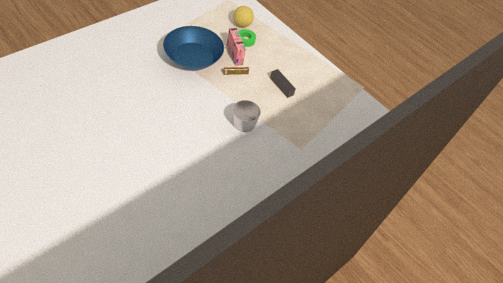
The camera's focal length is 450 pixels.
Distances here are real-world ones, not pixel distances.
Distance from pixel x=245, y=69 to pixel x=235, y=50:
2.6 inches
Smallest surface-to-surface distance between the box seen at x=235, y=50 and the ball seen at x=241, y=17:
2.7 inches
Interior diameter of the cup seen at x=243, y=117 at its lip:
2.8 inches
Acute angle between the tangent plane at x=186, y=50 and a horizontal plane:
0°
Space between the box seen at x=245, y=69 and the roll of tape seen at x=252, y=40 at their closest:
4.4 inches
